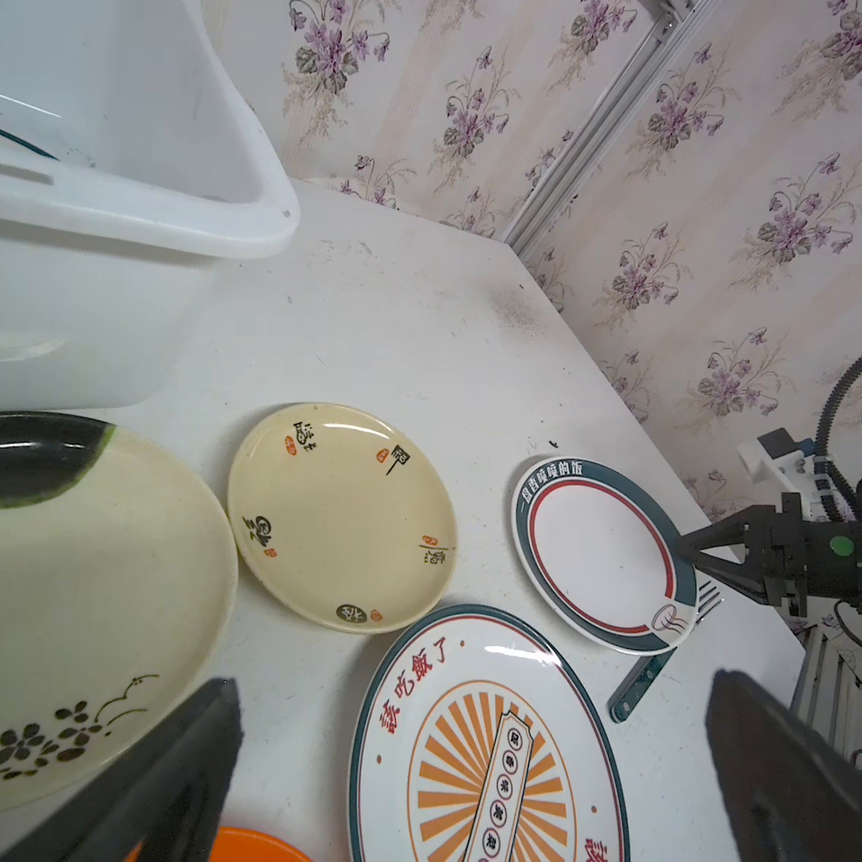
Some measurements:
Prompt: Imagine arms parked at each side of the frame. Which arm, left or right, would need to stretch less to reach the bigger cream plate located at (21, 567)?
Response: Left.

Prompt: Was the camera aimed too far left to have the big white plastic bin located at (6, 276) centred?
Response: No.

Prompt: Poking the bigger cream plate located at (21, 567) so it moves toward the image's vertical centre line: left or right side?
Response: Left.

